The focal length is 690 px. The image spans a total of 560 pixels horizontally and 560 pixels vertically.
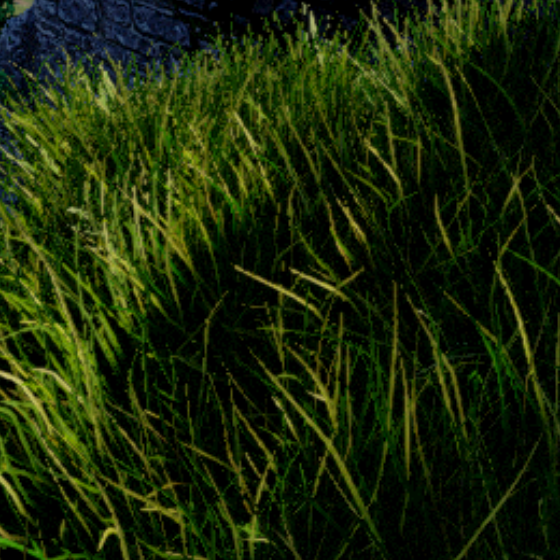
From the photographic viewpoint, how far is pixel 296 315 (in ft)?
8.10

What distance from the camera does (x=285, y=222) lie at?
2.65m

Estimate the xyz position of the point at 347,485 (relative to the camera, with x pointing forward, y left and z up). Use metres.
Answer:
(1.82, -0.15, -0.46)

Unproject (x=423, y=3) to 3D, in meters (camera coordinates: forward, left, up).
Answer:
(8.89, -1.92, 3.70)

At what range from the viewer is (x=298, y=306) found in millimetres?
2503

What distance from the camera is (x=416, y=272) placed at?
7.25 feet

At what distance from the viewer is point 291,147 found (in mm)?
3072

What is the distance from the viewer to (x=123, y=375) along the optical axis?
2.27m

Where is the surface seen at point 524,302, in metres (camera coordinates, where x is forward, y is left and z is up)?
(2.12, -0.69, -0.04)

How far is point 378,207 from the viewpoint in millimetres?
2279

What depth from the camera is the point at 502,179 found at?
94.6 inches

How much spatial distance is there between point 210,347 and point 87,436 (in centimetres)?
57

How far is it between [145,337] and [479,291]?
0.98 meters

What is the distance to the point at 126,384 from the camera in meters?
2.28
